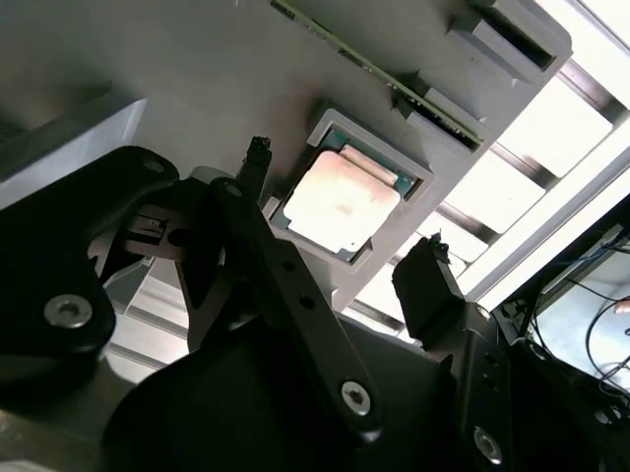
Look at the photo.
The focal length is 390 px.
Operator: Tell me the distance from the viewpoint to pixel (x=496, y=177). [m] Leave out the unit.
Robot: 0.194
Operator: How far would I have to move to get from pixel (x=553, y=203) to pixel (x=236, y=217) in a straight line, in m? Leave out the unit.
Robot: 0.178
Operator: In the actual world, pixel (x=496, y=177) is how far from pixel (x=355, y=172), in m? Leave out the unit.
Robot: 0.077
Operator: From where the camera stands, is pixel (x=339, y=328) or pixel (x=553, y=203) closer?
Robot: pixel (x=339, y=328)
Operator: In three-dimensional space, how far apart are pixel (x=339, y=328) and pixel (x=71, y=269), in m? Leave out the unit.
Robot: 0.049
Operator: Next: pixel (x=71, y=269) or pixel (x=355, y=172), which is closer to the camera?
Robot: pixel (x=71, y=269)
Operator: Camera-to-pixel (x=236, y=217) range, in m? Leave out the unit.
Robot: 0.098
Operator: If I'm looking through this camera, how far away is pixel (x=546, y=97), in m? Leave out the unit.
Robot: 0.173
